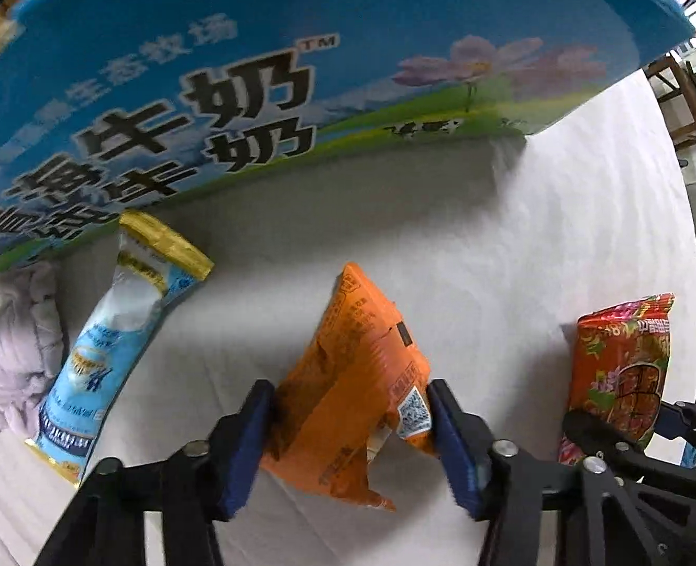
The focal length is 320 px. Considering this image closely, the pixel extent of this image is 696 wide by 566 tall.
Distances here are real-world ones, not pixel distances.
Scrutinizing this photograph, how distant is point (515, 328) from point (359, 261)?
0.07 metres

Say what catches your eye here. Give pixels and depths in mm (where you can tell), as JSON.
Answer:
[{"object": "orange snack packet", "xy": [352, 364], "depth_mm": 92}, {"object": "pale lilac soft toy", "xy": [17, 354]}]

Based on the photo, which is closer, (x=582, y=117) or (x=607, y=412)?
(x=607, y=412)

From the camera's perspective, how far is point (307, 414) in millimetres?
93

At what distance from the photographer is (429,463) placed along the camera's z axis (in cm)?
11.2

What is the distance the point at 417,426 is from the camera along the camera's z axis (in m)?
0.09

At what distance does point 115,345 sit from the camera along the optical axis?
9.8 cm

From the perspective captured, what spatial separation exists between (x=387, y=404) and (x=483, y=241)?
0.07m

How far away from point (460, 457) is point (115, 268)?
0.14 metres

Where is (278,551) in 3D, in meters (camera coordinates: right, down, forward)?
(-0.032, 0.121, 0.106)

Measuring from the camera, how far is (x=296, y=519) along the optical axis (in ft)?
0.35

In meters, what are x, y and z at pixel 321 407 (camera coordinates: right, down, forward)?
(-0.008, 0.037, 0.091)

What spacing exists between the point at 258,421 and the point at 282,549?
8.1cm

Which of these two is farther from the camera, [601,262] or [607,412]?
[601,262]

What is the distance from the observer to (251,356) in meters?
0.11

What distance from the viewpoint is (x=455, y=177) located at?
11.3 cm

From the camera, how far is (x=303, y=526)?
10.7 cm
